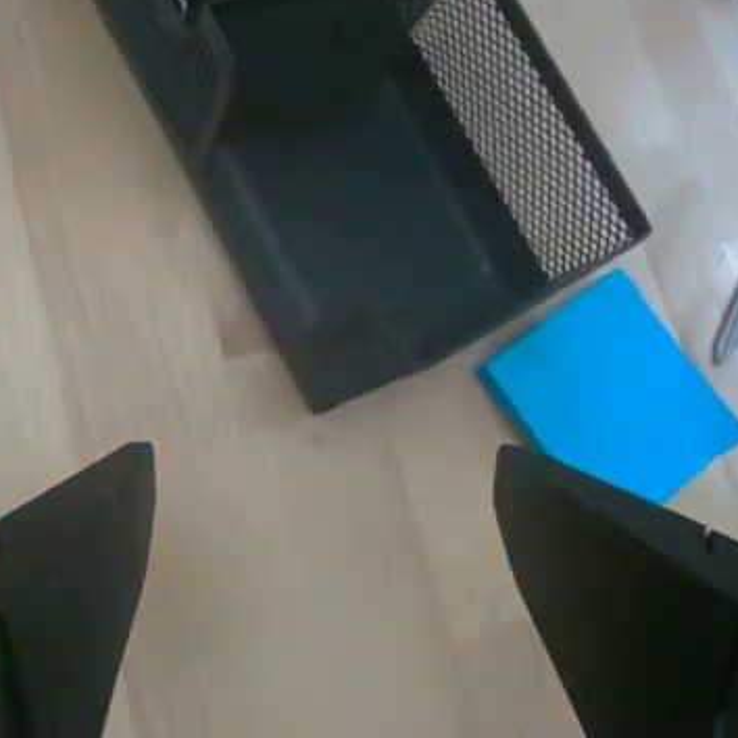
In image space from the wrist cam, does the gripper go up or down toward the organizer at 365,176? Reply in plain English.

Shift up, then it points at the organizer at 365,176.

With respect to the gripper, is the organizer at 365,176 located on the left or on the right? Reply in plain English.

It's right for the organizer at 365,176.

Does the TCP fall short of the organizer at 365,176 after 6cm along its heading?

yes

